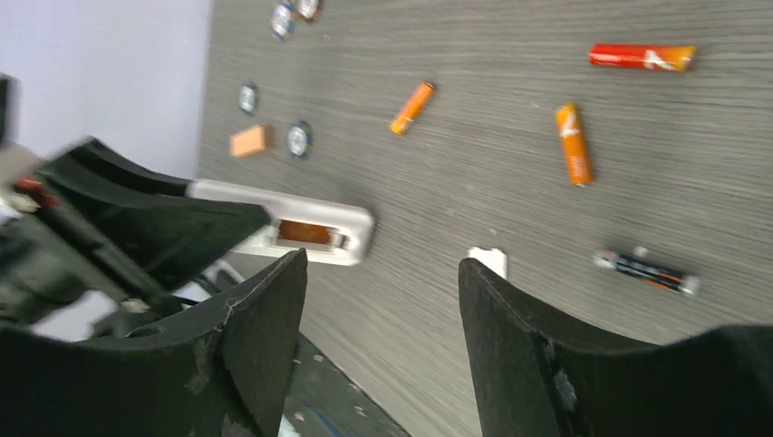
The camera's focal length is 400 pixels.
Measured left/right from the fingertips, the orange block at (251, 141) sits 15.2 cm left.
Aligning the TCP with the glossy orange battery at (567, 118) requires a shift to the right.
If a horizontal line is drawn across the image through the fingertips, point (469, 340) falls below it.
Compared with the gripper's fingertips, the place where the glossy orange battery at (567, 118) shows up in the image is higher.
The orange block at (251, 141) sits 44.1 cm from the camera.
